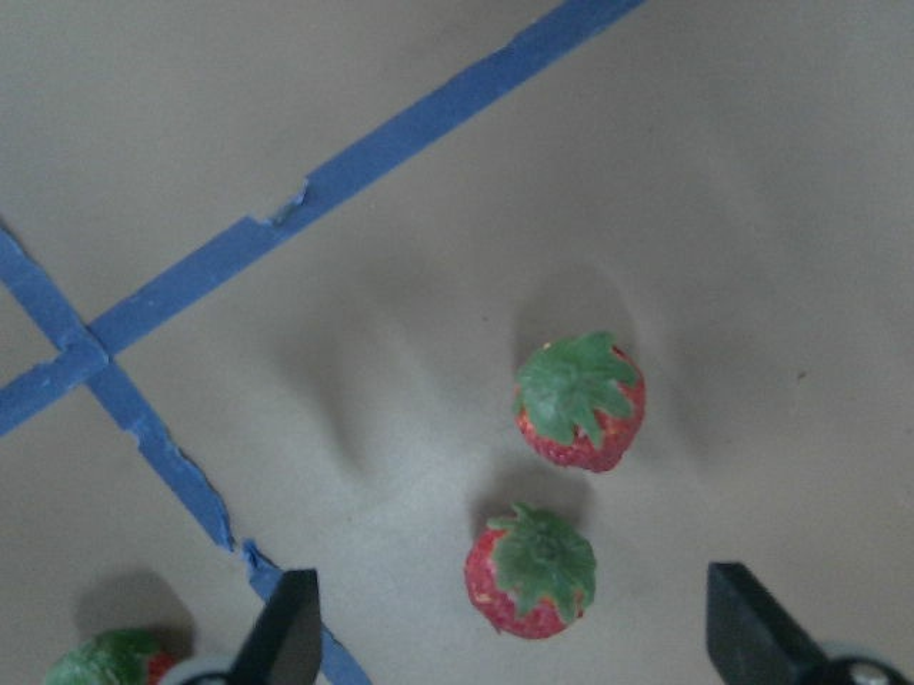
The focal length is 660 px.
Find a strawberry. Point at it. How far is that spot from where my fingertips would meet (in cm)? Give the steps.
Where the fingertips would meet: at (509, 583), depth ≈ 16.0 cm
Strawberry: at (529, 570), depth ≈ 15.9 cm
Ahead = object depth − fingertip depth = 15.9 − 16.0 = -0.1 cm
Right of the fingertips ≈ 0.5 cm
Down from the fingertips ≈ -0.4 cm
Distance = √(ahead² + right² + down²) = √((-0.1)² + 0.5² + (-0.4)²) = 0.6 cm
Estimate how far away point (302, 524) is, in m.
0.177
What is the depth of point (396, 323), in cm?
16.7
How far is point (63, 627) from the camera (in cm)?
17.9
